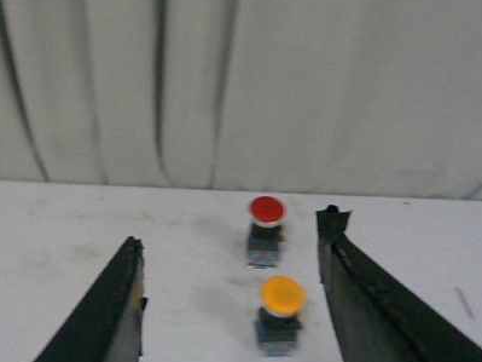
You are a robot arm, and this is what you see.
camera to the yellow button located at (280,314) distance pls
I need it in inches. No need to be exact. 16 inches
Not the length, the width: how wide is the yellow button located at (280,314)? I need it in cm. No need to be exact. 4 centimeters
